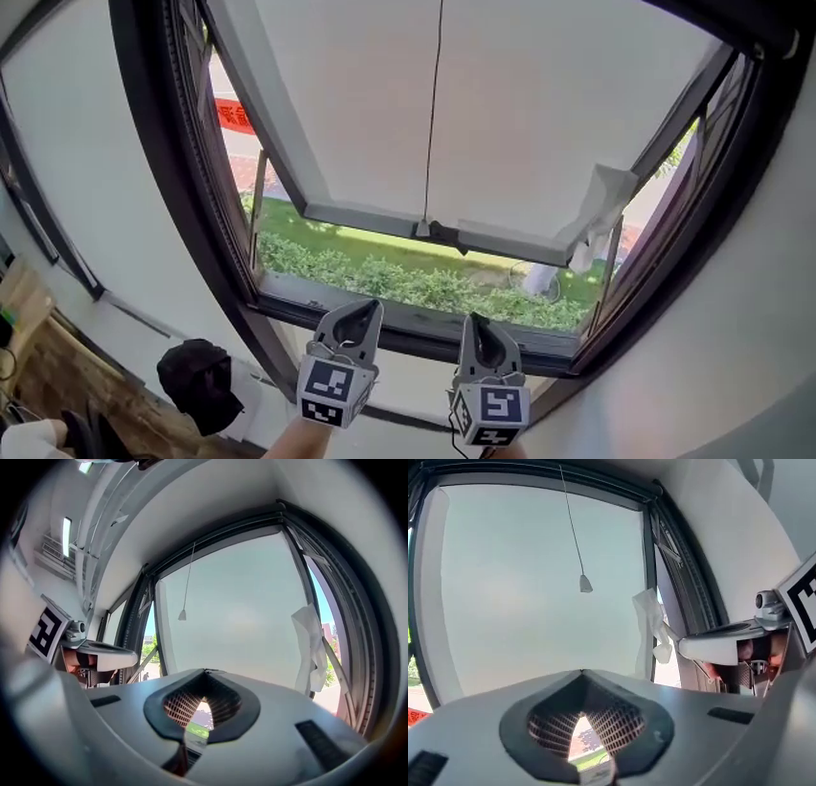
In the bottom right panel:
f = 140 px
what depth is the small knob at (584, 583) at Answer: 43.3 centimeters
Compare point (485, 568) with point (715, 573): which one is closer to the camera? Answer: point (485, 568)
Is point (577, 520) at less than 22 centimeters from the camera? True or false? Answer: false
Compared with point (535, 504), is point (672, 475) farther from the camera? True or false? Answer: true
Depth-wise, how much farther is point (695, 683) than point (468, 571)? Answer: 27.8 centimeters
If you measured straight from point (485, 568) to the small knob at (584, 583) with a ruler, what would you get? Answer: 29.3 centimeters
